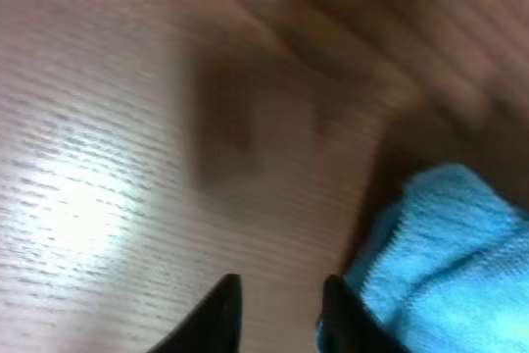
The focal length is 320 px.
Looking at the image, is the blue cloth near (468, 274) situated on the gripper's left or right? Pretty sure it's right.
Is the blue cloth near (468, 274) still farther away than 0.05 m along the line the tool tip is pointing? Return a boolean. false
